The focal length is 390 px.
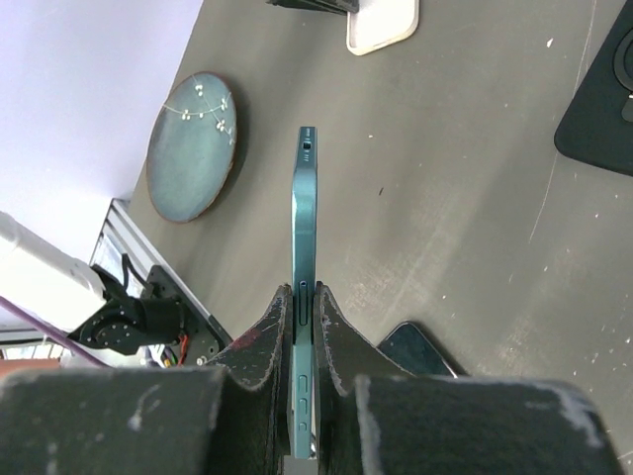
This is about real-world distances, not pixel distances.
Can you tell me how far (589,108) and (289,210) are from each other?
0.940 ft

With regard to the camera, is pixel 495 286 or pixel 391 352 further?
pixel 391 352

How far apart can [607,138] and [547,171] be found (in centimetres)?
4.1

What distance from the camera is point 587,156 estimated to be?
26.1 centimetres

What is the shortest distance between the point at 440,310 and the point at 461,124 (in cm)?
15.8

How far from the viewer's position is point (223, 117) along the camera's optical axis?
20.26 inches

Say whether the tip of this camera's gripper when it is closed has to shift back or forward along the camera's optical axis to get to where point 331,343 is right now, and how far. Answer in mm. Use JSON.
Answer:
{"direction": "back", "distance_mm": 59}

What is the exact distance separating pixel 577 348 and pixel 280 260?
0.943 ft

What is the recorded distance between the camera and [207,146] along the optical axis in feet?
1.758

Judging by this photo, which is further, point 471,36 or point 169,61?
point 169,61

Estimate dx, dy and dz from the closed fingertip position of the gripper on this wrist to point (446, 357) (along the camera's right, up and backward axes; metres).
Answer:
(0.110, -0.075, -0.166)

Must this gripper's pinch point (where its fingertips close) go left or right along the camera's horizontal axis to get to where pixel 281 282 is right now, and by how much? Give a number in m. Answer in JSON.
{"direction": "left", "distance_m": 0.036}

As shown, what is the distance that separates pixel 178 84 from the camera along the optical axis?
0.620 meters

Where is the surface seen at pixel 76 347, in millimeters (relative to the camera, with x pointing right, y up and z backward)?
(-274, -123, -439)

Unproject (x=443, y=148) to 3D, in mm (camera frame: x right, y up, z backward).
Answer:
(110, 80, -335)

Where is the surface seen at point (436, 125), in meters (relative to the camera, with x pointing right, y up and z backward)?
(0.106, 0.102, -0.341)

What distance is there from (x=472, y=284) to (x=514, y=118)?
0.135 m

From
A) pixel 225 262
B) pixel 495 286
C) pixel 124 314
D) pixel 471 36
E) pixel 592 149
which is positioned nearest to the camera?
pixel 592 149

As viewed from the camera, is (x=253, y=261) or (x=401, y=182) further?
(x=253, y=261)

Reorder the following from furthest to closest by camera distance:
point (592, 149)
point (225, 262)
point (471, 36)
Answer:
point (225, 262) > point (471, 36) > point (592, 149)

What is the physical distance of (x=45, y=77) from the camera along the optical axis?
563mm

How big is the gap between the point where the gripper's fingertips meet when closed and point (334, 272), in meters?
0.245

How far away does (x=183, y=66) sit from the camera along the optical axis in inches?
24.20

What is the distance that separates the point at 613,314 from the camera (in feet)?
0.824

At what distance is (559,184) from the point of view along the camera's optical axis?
0.278 metres

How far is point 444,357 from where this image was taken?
1.037 ft

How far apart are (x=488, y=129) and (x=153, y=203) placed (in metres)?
0.460
